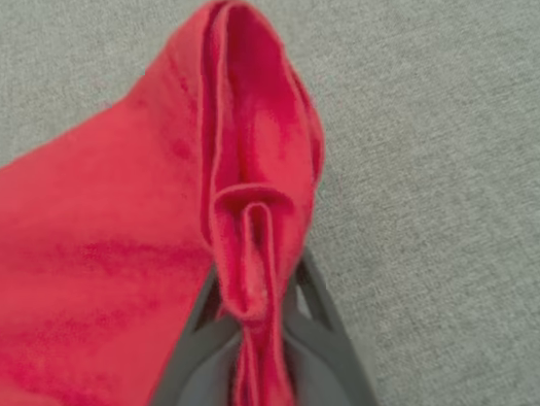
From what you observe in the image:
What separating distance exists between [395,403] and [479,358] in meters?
0.025

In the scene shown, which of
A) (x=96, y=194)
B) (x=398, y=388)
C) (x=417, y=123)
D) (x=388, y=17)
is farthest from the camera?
(x=388, y=17)

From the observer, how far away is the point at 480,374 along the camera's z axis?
134mm

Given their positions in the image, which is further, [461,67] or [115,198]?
[461,67]

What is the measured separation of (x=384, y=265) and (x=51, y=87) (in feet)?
0.517

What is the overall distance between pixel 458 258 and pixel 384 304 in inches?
1.03

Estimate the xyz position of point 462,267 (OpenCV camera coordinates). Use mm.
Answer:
(55, 19, 149)

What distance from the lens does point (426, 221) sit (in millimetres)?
159

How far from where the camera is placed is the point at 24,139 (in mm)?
200

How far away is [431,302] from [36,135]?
0.160 metres

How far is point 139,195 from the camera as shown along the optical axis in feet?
0.499

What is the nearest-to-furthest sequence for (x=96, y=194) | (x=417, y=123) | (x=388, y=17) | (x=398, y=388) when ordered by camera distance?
1. (x=398, y=388)
2. (x=96, y=194)
3. (x=417, y=123)
4. (x=388, y=17)

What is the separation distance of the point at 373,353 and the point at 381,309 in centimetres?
1.3

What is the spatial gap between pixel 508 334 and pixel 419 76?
98 millimetres

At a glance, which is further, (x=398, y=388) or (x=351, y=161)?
(x=351, y=161)

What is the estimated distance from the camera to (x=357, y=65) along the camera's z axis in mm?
197

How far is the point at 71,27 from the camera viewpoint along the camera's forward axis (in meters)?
0.236

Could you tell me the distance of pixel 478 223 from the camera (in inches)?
6.13

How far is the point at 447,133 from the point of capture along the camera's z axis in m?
0.175

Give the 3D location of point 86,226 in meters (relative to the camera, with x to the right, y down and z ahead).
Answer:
(-0.055, 0.007, 0.151)

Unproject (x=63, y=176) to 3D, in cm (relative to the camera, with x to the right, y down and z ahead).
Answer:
(-6.7, -0.8, 16.1)

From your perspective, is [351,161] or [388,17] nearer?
[351,161]

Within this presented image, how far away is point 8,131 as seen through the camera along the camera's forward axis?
204mm
